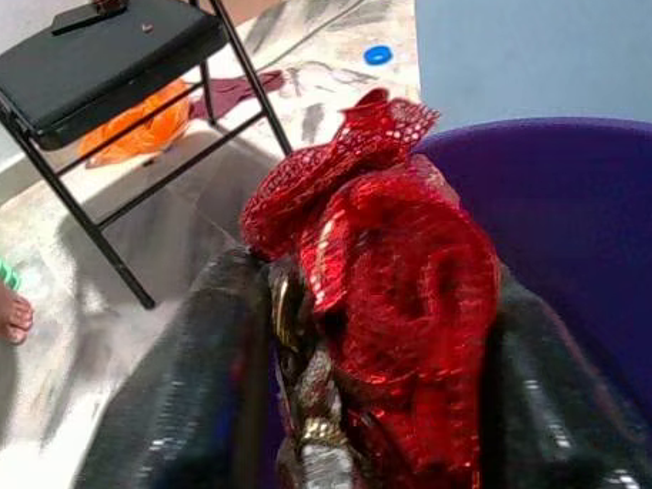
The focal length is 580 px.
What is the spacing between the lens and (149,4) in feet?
3.55

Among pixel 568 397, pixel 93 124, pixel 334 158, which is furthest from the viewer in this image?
pixel 93 124

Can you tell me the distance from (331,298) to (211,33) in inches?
40.01

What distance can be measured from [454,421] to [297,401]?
0.02 meters

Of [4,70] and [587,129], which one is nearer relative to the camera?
[587,129]

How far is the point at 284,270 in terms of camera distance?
0.08 meters

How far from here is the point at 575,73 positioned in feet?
1.10

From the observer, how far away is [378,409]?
68 millimetres

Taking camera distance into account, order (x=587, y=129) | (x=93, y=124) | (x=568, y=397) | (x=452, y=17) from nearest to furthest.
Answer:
(x=568, y=397) < (x=587, y=129) < (x=452, y=17) < (x=93, y=124)

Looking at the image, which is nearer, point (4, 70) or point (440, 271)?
point (440, 271)

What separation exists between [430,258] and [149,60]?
989 mm

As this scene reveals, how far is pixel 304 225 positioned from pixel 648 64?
0.29 m

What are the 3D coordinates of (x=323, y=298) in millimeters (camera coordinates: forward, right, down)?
(72, 0, 7)

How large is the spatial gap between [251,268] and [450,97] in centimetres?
36.8

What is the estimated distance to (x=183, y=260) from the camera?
3.843 feet

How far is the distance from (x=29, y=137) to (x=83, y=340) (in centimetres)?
39.8

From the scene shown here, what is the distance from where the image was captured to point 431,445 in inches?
2.58

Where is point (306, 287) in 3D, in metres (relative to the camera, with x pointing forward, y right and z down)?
(0.076, -0.003, 0.005)

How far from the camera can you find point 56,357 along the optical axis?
1.09 m

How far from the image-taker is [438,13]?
15.33 inches

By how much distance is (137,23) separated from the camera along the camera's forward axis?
104.2 centimetres

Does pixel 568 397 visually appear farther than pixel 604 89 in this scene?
No

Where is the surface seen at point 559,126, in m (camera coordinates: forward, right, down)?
(0.287, 0.115, -0.059)
